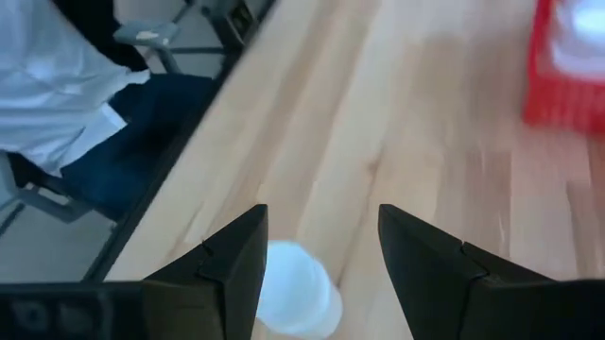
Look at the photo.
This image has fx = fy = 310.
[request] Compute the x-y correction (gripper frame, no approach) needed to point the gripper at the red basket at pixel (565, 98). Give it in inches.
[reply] Move the gripper 6.1in right and 1.2in up.
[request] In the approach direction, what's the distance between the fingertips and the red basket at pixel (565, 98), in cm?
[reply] Roughly 9.7cm ahead of the tips.
